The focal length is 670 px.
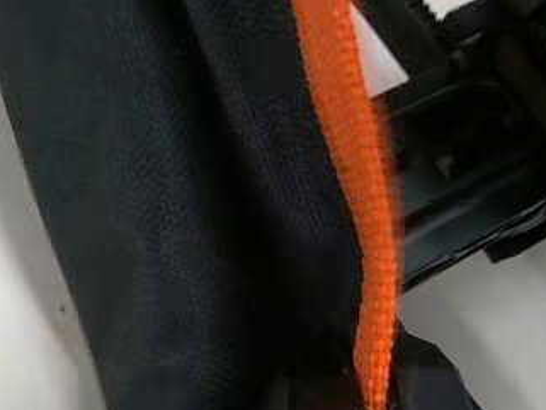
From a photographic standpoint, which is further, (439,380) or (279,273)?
(279,273)

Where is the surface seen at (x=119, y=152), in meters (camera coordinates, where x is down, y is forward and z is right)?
(-0.008, 0.110, -0.025)

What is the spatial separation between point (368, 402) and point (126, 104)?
0.064 metres

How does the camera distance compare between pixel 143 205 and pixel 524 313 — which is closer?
pixel 143 205

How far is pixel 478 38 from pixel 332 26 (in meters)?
0.066

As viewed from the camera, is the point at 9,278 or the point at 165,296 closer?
the point at 165,296

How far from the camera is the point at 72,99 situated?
0.383 feet

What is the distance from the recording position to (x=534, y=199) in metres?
0.129

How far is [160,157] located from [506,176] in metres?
0.065

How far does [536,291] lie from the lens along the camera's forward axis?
166mm

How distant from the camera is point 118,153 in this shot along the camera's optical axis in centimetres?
11.0

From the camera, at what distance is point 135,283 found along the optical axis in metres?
0.105

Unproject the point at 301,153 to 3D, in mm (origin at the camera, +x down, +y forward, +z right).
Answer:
(-7, 100, 4)

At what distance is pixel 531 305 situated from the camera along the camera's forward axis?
0.535ft

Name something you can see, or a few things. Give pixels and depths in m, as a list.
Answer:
- orange edging [351, 181]: 0.084 m

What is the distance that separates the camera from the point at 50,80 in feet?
0.393

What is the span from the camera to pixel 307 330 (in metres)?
0.098

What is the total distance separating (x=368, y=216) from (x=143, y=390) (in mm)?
46
